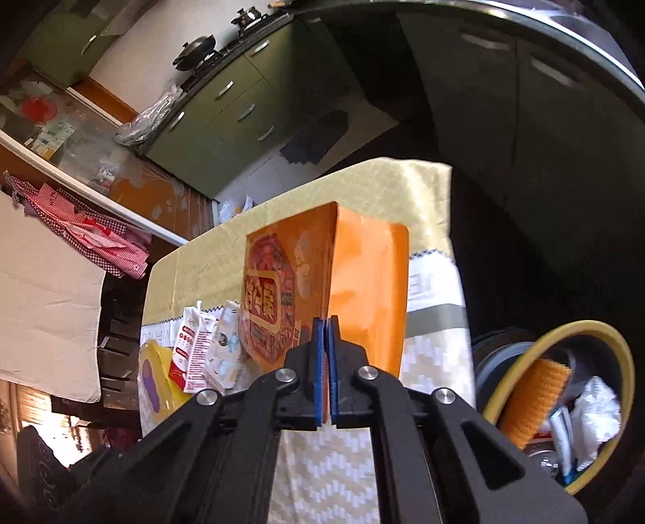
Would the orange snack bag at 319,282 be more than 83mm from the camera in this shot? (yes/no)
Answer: yes
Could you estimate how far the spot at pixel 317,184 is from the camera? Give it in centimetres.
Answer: The camera is 31cm from the spot at pixel 317,184.
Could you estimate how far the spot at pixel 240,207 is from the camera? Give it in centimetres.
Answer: It's about 135cm away.
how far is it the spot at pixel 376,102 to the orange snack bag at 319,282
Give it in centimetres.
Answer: Around 140cm.
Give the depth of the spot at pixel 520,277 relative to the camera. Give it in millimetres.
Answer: 649mm, roughly.
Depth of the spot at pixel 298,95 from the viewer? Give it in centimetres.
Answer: 127cm or so.
